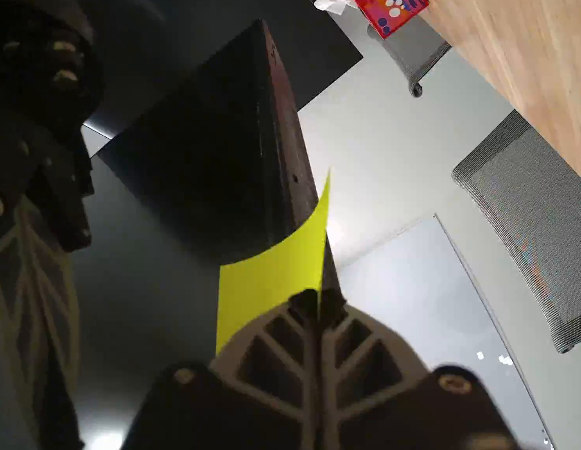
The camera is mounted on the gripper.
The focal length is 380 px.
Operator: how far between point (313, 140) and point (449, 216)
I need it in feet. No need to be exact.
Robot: 4 ft.
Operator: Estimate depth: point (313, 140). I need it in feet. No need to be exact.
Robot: 6 ft.
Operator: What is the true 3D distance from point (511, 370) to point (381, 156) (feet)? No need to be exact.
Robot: 5 ft.
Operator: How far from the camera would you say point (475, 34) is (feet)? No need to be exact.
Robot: 2 ft.
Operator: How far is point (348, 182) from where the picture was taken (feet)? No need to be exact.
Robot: 7 ft.
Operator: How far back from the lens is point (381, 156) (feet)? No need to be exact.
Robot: 7 ft.
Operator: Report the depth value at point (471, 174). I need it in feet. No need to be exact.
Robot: 3 ft.
